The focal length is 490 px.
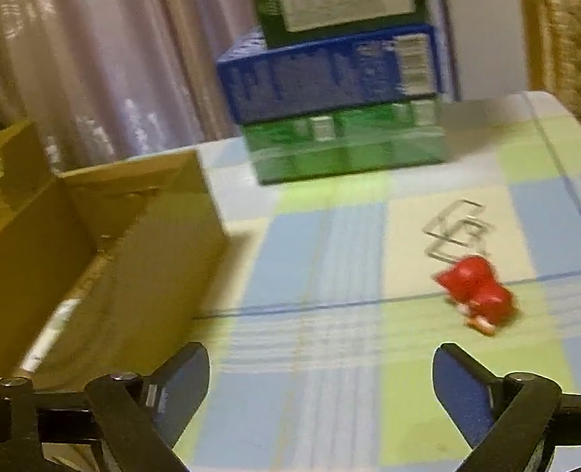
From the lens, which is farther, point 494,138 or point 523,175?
point 494,138

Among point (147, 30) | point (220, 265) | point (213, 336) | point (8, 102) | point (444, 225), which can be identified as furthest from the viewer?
point (8, 102)

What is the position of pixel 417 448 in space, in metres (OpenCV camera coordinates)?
(0.087, 0.150, 0.323)

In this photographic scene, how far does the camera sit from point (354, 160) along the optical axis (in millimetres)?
659

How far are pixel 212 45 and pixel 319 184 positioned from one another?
3.671ft

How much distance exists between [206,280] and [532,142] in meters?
0.468

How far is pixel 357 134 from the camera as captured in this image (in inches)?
25.08

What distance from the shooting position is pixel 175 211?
491mm

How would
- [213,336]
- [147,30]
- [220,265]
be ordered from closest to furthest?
[213,336] → [220,265] → [147,30]

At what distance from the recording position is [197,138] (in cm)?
181.8

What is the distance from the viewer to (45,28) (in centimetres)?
161.5

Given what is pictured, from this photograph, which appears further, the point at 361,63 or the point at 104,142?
the point at 104,142

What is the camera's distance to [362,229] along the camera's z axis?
0.565 metres

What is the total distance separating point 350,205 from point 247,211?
0.141 metres

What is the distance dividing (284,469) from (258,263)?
0.266 m

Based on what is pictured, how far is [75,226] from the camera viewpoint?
63.2 cm

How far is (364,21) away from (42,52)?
1.596 m

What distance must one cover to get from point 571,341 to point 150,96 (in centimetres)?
169.5

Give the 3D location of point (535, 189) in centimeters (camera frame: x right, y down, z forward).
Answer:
(28.6, -5.5, 53.8)

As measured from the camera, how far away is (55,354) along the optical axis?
12.26 inches

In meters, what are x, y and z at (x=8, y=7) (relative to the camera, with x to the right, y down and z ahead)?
(-1.108, -0.877, 1.578)

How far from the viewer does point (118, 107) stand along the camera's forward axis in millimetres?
1795
